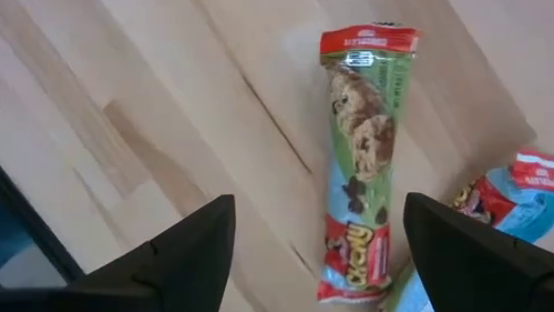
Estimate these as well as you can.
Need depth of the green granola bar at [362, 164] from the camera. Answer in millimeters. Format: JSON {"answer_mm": 152}
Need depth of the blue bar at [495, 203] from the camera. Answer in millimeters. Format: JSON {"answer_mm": 141}
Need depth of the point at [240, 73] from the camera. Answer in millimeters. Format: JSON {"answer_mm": 179}
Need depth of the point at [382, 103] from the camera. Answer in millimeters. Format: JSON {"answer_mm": 147}
